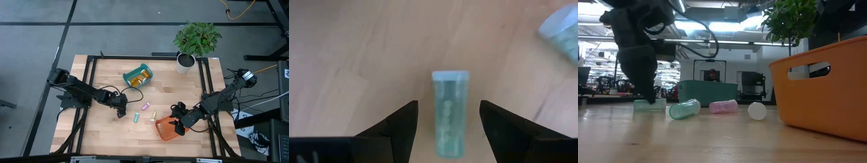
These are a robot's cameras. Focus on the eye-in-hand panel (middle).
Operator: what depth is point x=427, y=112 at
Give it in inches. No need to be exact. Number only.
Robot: 5
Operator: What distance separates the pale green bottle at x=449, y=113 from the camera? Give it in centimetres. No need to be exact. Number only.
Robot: 13
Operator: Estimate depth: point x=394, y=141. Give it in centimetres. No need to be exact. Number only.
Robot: 7
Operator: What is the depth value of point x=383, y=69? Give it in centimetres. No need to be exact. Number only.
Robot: 13
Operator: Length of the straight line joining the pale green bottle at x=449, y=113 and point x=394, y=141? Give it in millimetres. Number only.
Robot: 67
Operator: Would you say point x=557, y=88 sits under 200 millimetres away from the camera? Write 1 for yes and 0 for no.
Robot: 1
